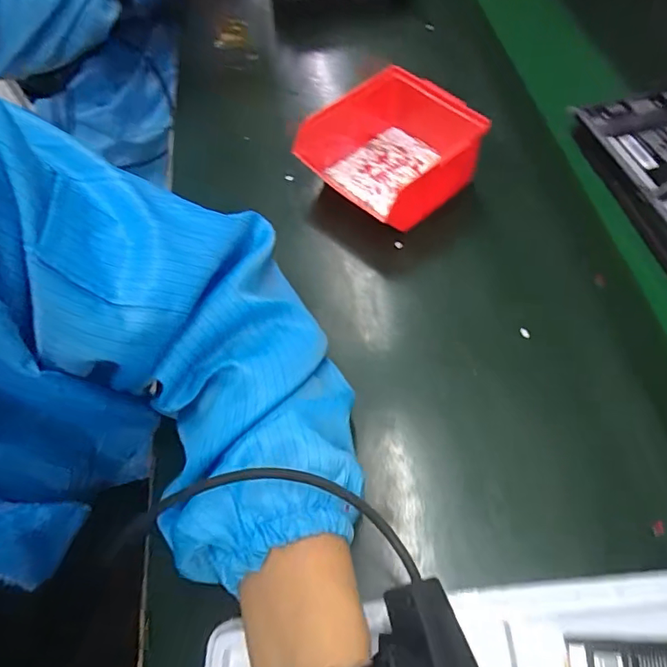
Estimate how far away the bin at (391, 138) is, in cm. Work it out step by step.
Opposite edges: (330, 102), (461, 189)
True span: about 14.7 cm
Span in the image = sqrt((461 - 330)^2 + (189 - 102)^2) = 157 px
Focal length: about 490 px
Depth = focal length * true span / span in the image = 490 * 14.7 / 157 = 45.9 cm
